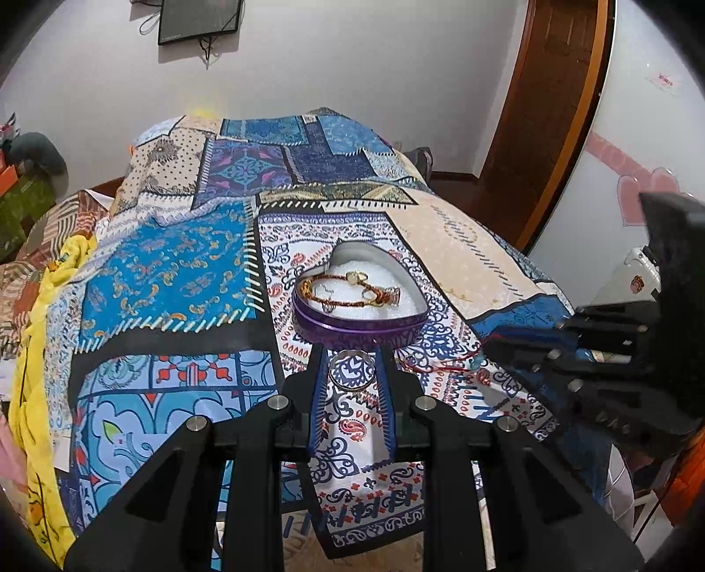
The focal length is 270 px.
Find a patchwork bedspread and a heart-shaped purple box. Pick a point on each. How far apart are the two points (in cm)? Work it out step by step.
Patchwork bedspread: at (172, 324), depth ≈ 18.5 cm
Heart-shaped purple box: at (339, 334), depth ≈ 18.3 cm
Difference in the image plane ≈ 13.9 cm
Depth difference = 18.5 - 18.3 = 0.2 cm
Distance = √(difference in the image plane² + depth difference²) = √(13.9² + 0.2²) = 13.9 cm
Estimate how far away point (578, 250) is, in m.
0.855
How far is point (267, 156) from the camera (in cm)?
54.4
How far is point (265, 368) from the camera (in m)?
0.183
